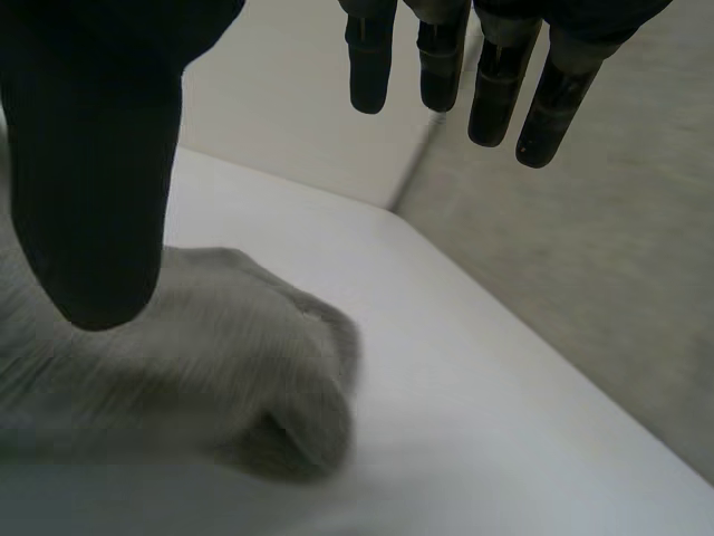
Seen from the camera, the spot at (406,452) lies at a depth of 28.6cm.
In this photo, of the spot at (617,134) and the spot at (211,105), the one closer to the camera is the spot at (617,134).
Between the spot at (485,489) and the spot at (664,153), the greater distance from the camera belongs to the spot at (664,153).
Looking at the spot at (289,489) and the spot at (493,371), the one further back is the spot at (493,371).
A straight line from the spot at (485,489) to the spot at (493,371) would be 18.4cm long.
